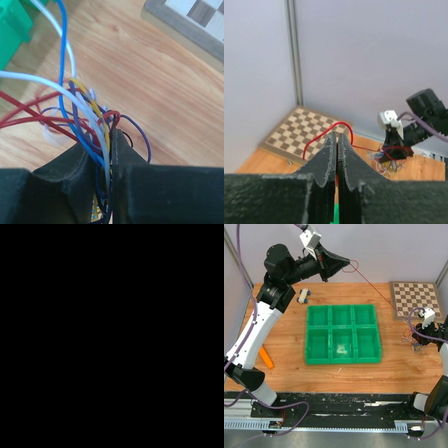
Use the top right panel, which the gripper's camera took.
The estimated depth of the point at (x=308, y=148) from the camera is thirty-one inches.
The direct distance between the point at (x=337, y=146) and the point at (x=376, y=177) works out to two inches.
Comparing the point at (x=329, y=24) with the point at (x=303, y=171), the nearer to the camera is the point at (x=303, y=171).
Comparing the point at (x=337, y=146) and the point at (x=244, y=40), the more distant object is the point at (x=244, y=40).
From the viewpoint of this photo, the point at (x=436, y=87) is twenty-eight inches away.
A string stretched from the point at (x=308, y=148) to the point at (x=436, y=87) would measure twenty-one inches.
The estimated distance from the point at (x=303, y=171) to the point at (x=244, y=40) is twenty-five inches.
